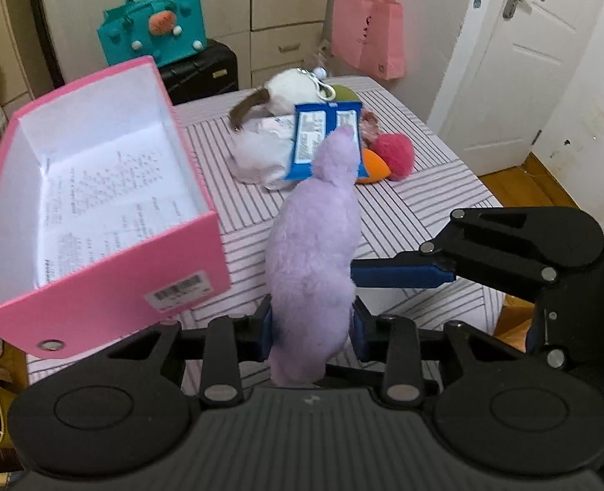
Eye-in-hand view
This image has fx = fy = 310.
Pixel (x=564, y=307) appears at a camera distance of 9.7 centimeters.
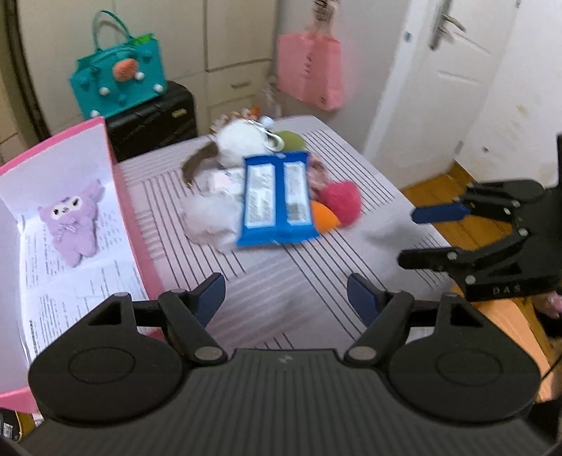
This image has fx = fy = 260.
Pixel (x=341, y=66) appears at a camera distance of 80.6 centimeters.
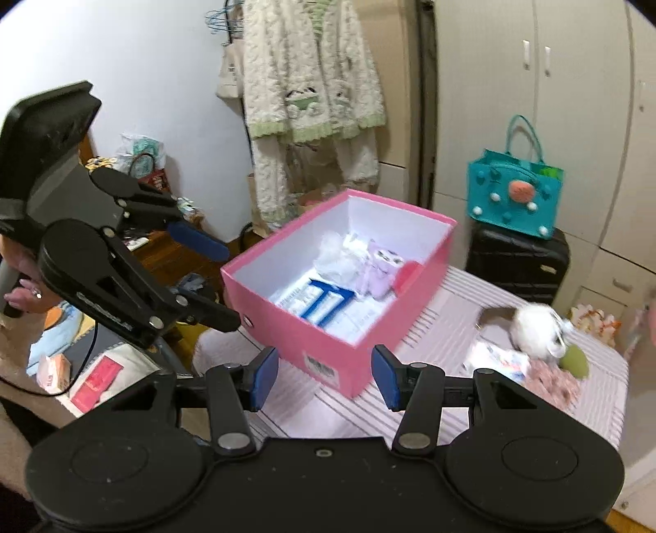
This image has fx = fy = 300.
Pixel (x=368, y=126) appears at a camera distance of 105.6 centimeters.
